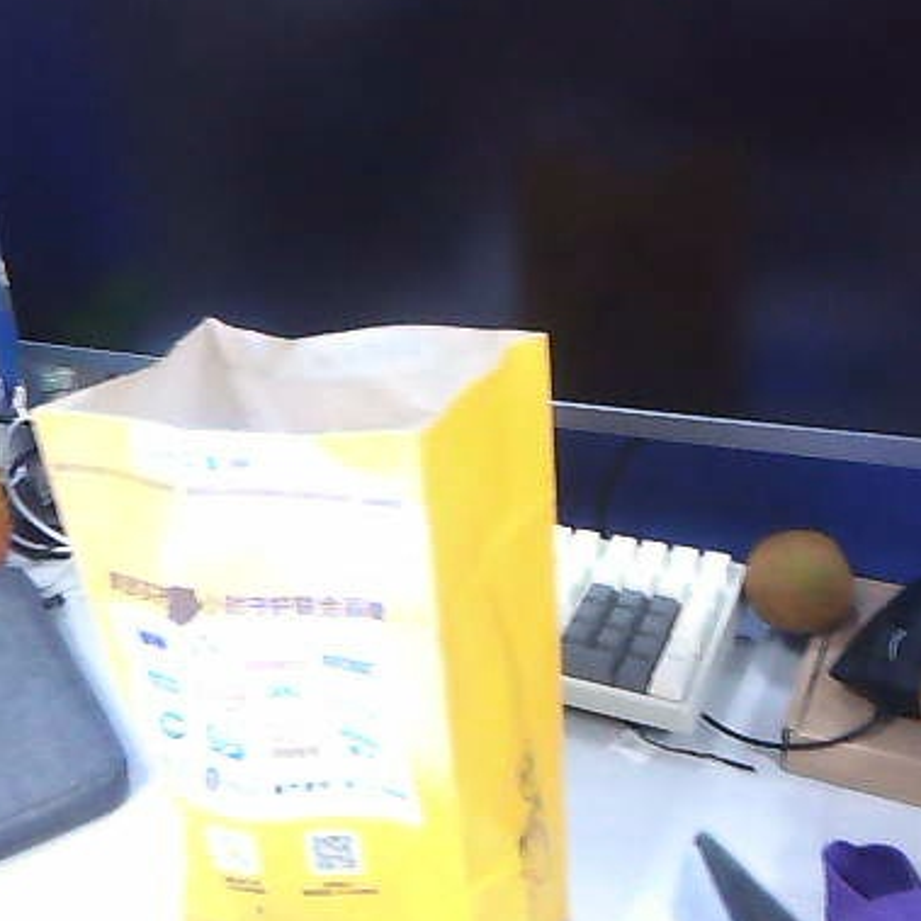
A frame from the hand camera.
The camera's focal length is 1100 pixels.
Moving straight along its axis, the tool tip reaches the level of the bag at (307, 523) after 22.6 cm.
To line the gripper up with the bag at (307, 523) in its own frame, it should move 1.2 cm left and 13.3 cm down.
